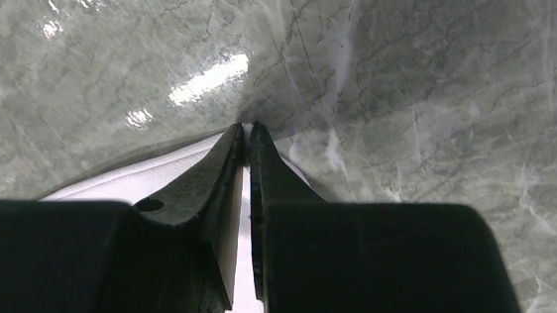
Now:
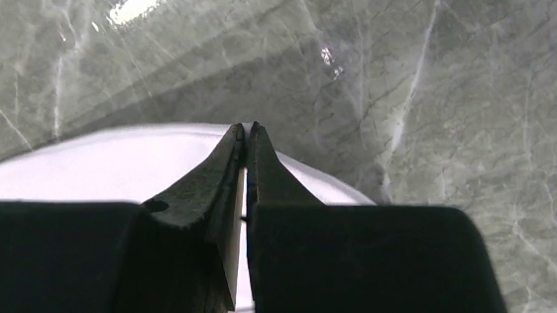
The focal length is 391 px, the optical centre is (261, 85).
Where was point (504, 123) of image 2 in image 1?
[512, 32]
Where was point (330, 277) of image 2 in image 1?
on the gripper
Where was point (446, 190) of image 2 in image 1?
[422, 149]
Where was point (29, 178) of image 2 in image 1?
out of view
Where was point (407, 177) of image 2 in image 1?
[364, 133]
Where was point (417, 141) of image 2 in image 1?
[374, 73]
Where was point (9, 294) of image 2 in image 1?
on the gripper
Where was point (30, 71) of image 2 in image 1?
out of view
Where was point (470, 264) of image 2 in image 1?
on the gripper
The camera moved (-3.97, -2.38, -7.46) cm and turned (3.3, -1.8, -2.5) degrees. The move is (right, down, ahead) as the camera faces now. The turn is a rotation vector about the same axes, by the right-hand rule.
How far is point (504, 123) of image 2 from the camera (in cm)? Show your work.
Same point in image 1: (512, 32)
Lens distortion: small
Without the rotation = (512, 32) rotated by (-3.3, 1.8, 2.5) degrees = (530, 65)
Parallax in y = 65 − 123 = -58 px
Pixels from centre = 65 − 85 = -20 px
Depth = (focal length × move down − pixels from centre × move ahead) ÷ parallax = (391 × (-2.38) − (-20) × (-7.46)) ÷ (-58) = (-930.58 − 149.2) ÷ (-58) = -1079.78 ÷ (-58) = 18.6 cm
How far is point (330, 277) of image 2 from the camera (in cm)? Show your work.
Same point in image 1: it moves with the camera, so can't triangulate
Depth ≈ 3.0 cm
